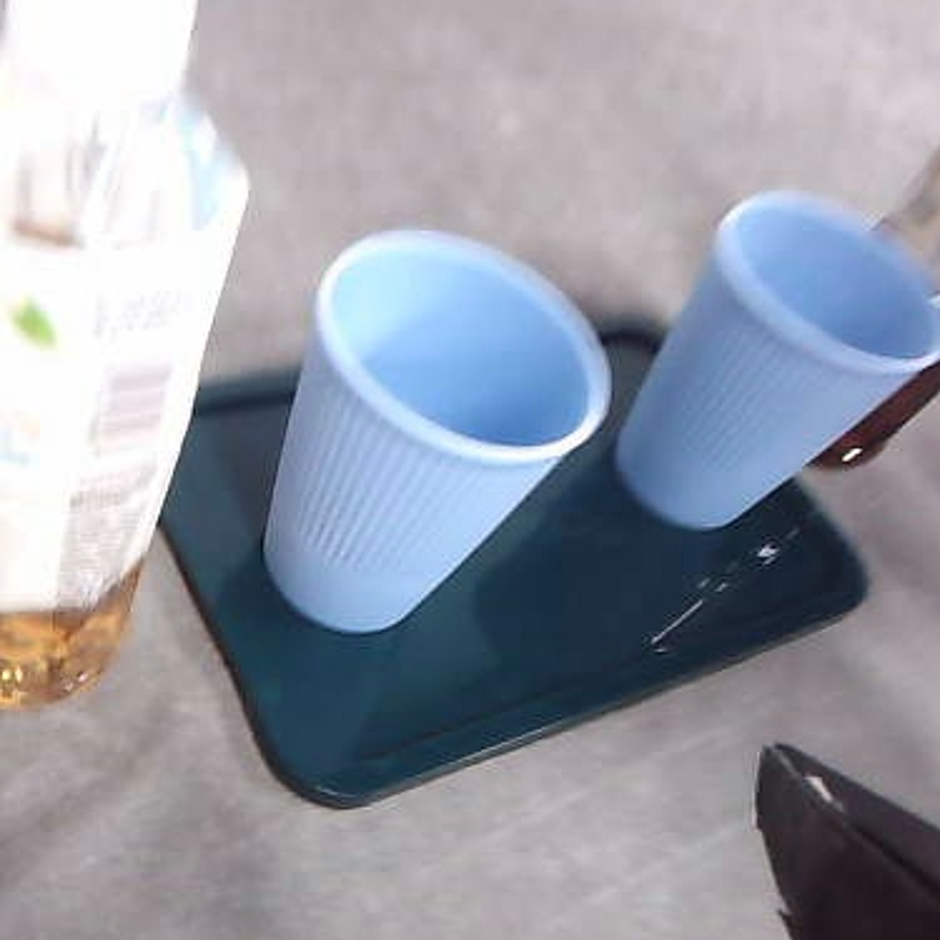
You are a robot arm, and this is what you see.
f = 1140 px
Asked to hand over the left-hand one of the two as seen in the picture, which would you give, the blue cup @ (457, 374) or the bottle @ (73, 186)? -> The bottle.
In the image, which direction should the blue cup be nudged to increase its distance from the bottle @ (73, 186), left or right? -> Right.
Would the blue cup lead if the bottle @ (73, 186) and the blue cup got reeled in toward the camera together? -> No.
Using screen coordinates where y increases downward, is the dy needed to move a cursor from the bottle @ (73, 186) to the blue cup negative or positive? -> Positive.
